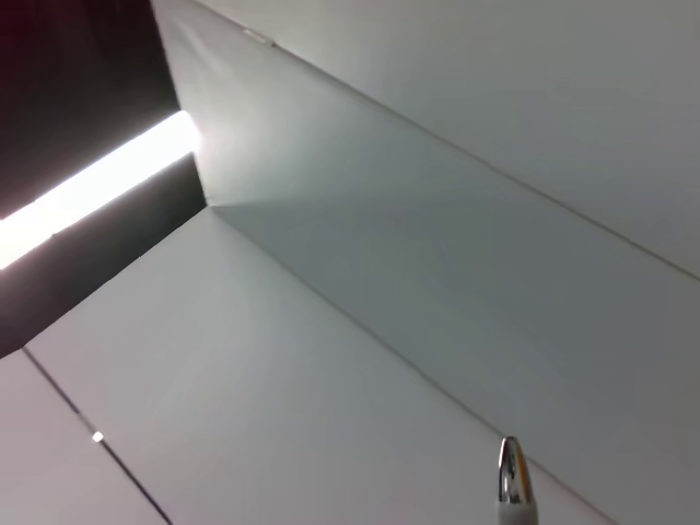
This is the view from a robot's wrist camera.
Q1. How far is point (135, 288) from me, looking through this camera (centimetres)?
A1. 106.2

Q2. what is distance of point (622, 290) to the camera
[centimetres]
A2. 53.8

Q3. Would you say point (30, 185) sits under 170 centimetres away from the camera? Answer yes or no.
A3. no

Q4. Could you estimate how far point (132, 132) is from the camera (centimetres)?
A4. 299.5

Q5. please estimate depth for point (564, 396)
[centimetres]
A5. 68.9

